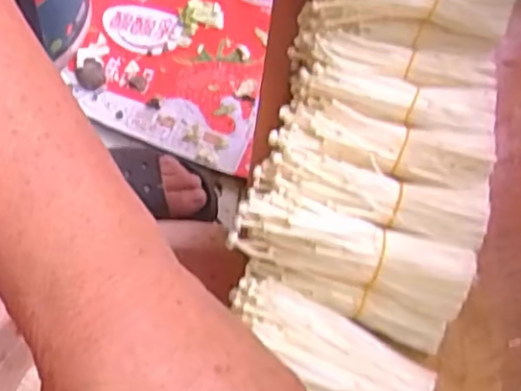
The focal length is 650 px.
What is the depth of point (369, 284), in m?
0.347
